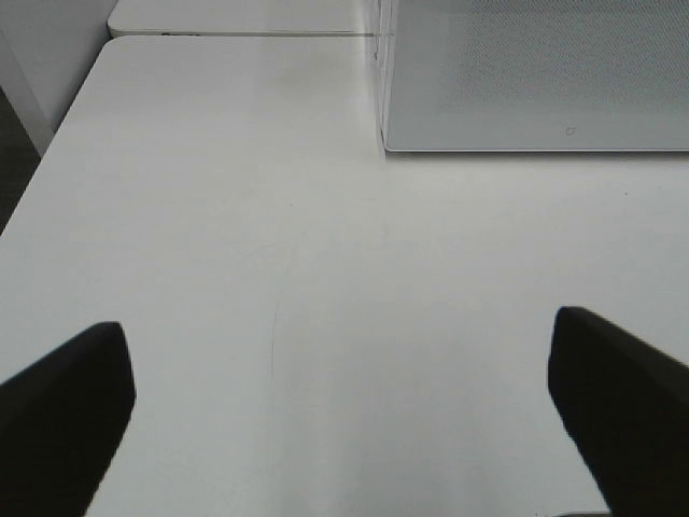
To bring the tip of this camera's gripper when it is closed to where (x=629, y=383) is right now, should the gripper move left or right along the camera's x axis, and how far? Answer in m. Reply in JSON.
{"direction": "right", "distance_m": 0.050}

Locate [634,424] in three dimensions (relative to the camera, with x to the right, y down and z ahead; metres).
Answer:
(0.050, 0.033, 0.093)

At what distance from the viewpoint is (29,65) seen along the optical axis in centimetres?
59.4

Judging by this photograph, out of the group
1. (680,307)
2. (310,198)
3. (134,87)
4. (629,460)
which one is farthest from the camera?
(134,87)

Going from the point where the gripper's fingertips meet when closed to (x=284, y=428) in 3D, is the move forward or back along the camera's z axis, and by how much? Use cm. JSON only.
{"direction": "forward", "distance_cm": 24.8}

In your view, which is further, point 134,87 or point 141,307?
point 134,87

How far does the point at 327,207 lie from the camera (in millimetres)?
521

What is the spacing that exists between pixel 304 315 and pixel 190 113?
0.33 m

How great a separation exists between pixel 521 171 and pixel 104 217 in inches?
16.42

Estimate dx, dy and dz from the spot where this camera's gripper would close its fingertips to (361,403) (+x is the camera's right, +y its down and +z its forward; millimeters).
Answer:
(13, 89, 260)

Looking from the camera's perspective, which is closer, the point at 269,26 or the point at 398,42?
the point at 398,42

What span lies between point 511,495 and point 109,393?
307 mm

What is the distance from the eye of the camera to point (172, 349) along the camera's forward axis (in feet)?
1.35

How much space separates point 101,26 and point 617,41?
0.69 metres

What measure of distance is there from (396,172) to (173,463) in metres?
0.34

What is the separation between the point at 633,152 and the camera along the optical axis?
22.23 inches

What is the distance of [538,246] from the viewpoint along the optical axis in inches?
18.88

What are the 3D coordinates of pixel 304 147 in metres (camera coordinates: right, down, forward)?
(-0.042, -0.097, 0.587)

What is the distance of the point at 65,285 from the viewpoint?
0.46 m

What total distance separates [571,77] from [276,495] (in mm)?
428

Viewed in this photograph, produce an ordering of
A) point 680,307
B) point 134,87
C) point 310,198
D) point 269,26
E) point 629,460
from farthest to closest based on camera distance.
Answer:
point 269,26 > point 134,87 > point 310,198 > point 680,307 > point 629,460

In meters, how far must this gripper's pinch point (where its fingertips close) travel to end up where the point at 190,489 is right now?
0.28

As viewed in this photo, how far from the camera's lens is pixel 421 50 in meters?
0.47

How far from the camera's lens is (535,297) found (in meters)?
0.44

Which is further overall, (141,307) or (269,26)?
(269,26)

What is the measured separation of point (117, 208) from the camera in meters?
0.52

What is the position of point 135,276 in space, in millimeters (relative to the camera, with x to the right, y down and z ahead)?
(-180, 36, 463)
